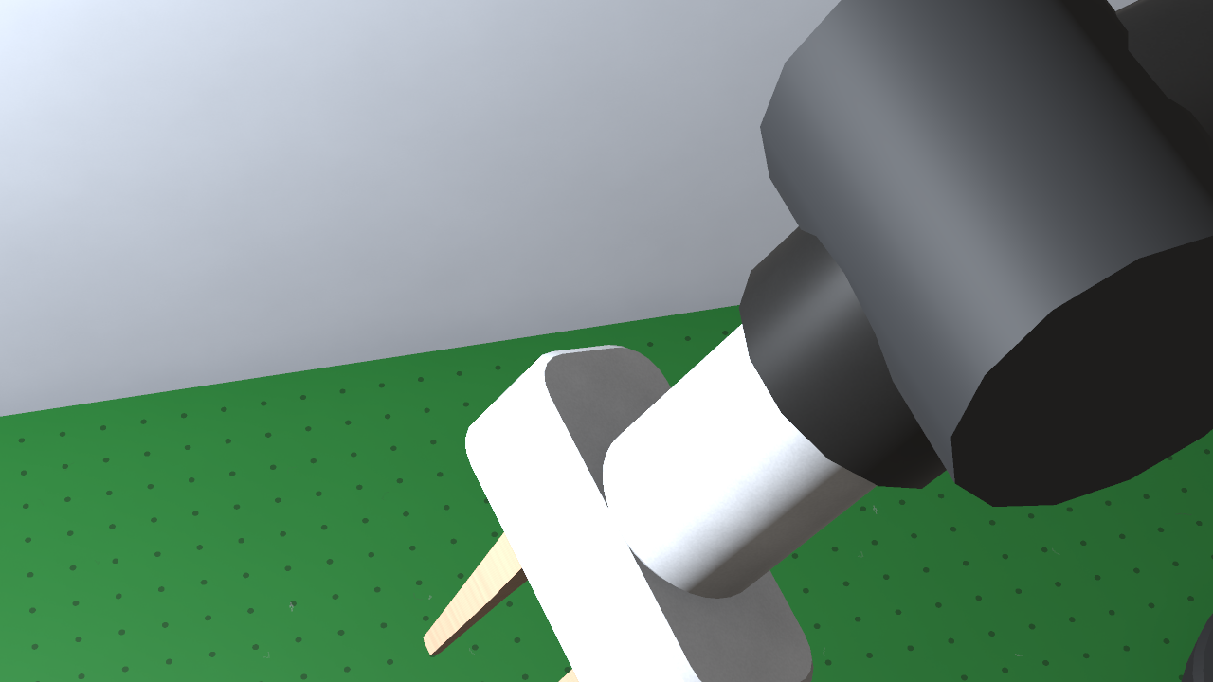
> Which has the larger distance to the camera, the spot at (740,515) or the spot at (1118,1)? Format: JSON
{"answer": "spot at (1118,1)"}
> Which has the larger distance to the camera, the spot at (284,134) or the spot at (686,433)? Format: JSON
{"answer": "spot at (284,134)"}
> Which has the larger distance to the camera, the spot at (1132,189) or the spot at (209,18)? Format: JSON
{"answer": "spot at (209,18)"}
> Camera distance of the spot at (1208,680)? Use mm. Format: JSON
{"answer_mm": 1055}
> Judging from the image, how far is the spot at (1208,680) from the spot at (1118,1)? Use mm. Format: JSON
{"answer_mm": 335}
> Roughly how far is the spot at (209,18) from the spot at (740,515) in the actual scene? Use mm. Format: JSON
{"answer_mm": 473}
